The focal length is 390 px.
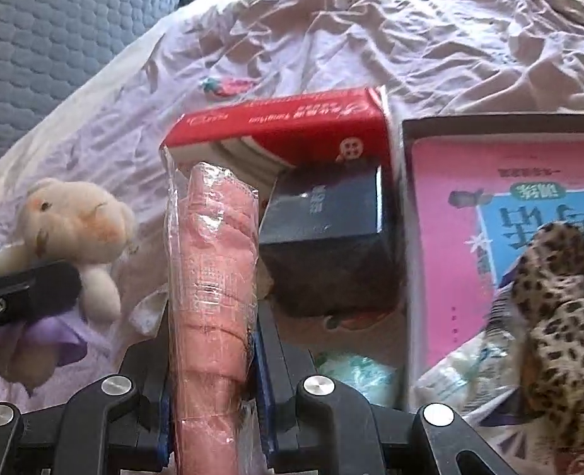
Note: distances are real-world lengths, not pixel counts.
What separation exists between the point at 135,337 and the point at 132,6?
3.530 ft

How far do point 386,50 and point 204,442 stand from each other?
0.530 meters

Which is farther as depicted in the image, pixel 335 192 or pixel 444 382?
pixel 335 192

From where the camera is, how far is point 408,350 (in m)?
0.183

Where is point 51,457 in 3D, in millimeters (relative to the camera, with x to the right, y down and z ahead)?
(-44, 45, 57)

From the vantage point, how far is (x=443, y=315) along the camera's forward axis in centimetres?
22.0

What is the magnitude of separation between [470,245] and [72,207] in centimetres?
23.8

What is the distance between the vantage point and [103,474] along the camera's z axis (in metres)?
0.052

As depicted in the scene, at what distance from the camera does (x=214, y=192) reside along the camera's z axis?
105mm

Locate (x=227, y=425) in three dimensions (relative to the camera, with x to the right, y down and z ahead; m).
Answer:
(-0.013, 0.042, 0.080)

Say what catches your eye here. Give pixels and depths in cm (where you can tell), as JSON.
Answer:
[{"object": "leopard-print cloth", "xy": [570, 327]}, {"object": "clear bag", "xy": [214, 283]}, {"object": "dark blue box", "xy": [324, 233], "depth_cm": 21.3}]

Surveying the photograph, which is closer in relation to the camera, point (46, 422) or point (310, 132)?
point (46, 422)

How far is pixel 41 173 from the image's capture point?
453 millimetres

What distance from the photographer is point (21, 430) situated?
0.188 feet

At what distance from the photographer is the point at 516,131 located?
292mm

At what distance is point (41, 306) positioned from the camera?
0.117 m

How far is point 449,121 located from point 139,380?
12.17 inches

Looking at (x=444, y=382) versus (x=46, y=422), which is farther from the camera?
(x=444, y=382)
